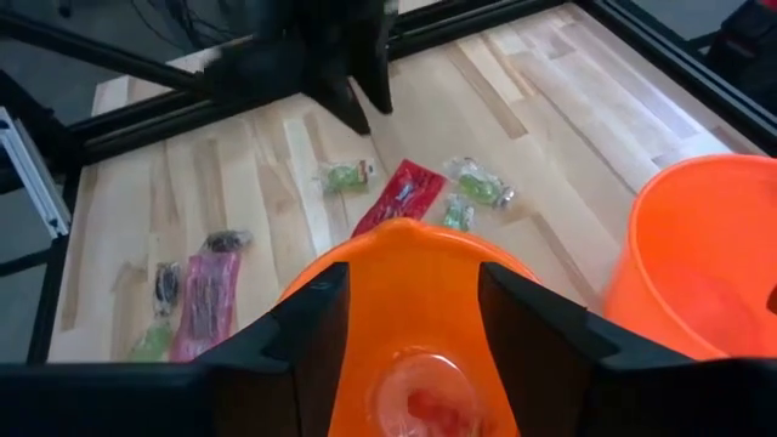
### A person facing toward the camera: which side of the pink packet located at (211, 274) is the red packet located at (414, 187) on for them, right or left?
Left.

### From the viewpoint of someone standing in front of the camera but facing away from the lens, on which side, right or left, does the red packet located at (414, 187) sit relative to the pink packet located at (211, 274)?
Right.

### For a loop over y counting down from height-1 in top-left-origin pixel coordinates, which is reached first, the red packet located at (414, 187) or the pink packet located at (211, 274)?
The pink packet.

